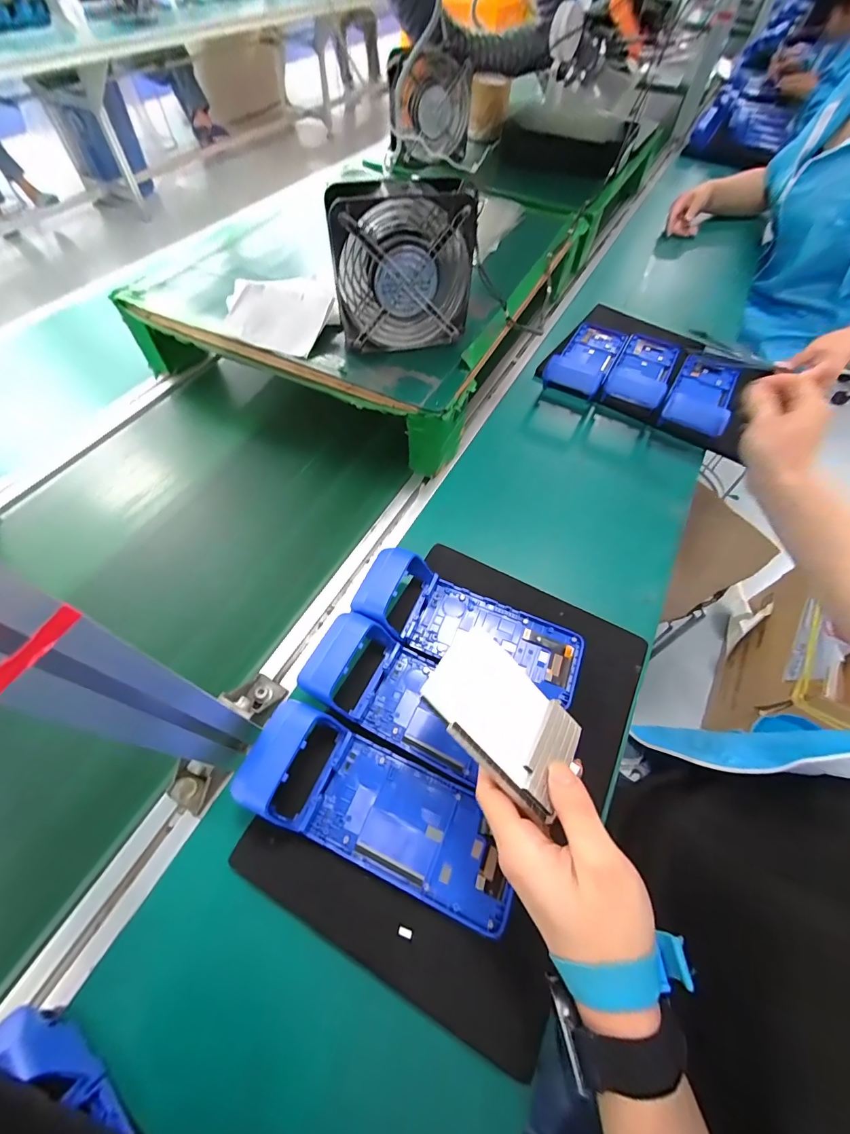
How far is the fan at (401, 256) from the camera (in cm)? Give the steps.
Endpoints: (402, 182), (402, 352)
Real size ≈ 19.0 cm
Size in the image = 352 - 182 = 170 px
Focal length ≈ 420 px
Depth = focal length × real size / size in the image = 420 × 19.0 / 170 = 46.9 cm
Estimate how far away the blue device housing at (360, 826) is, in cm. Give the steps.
Endpoints: (245, 756), (511, 898)
Real size ≈ 23.6 cm
Size in the image = √((511 - 245)² + (898 - 756)²) = 302 px
Depth = focal length × real size / size in the image = 420 × 23.6 / 302 = 32.8 cm
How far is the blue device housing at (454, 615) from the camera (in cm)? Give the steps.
Endpoints: (363, 579), (575, 684)
Real size ≈ 23.1 cm
Size in the image = √((575 - 363)² + (684 - 579)²) = 237 px
Depth = focal length × real size / size in the image = 420 × 23.1 / 237 = 40.9 cm
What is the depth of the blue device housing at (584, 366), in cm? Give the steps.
Endpoints: (601, 328), (564, 392)
Real size ≈ 11.4 cm
Size in the image = √((601 - 564)² + (392 - 328)²) = 74 px
Depth = focal length × real size / size in the image = 420 × 11.4 / 74 = 64.7 cm
